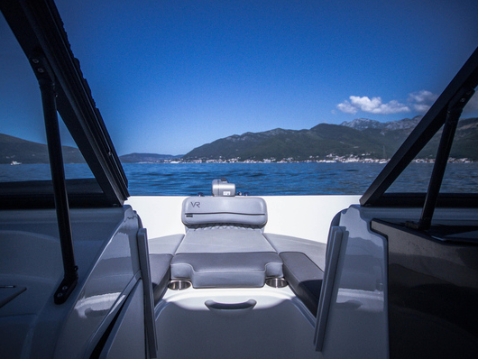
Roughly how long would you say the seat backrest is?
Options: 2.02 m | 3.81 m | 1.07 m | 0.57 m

0.57 m

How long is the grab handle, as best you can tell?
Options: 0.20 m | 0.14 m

0.20 m

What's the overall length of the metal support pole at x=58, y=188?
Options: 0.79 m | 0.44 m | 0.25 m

0.44 m

